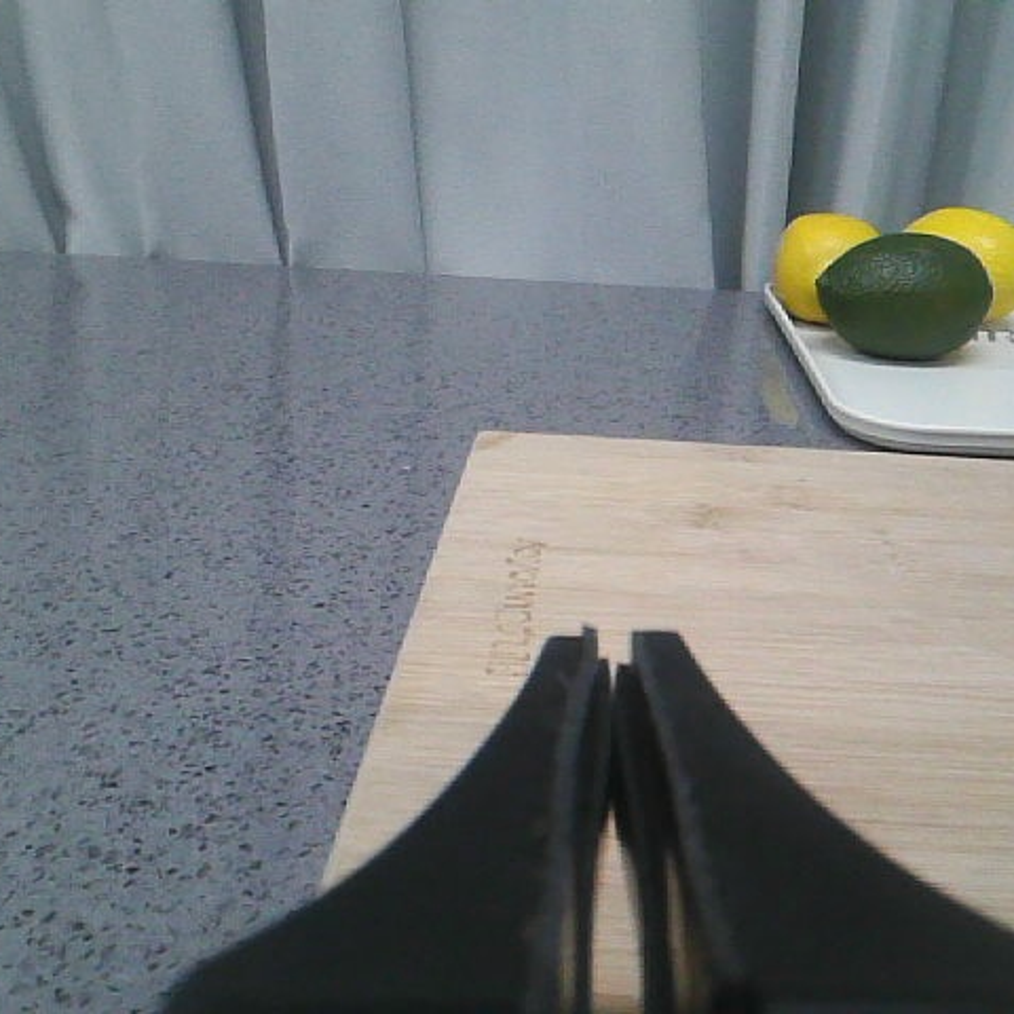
<question>In a horizontally flipped, selfie-style version of this photo, is the dark green lime on the right or left?
[a] left
[b] right</question>
<answer>[a]</answer>
<question>Which side of centre, right or left, is the only one the dark green lime is present in?
[a] right
[b] left</question>
<answer>[a]</answer>
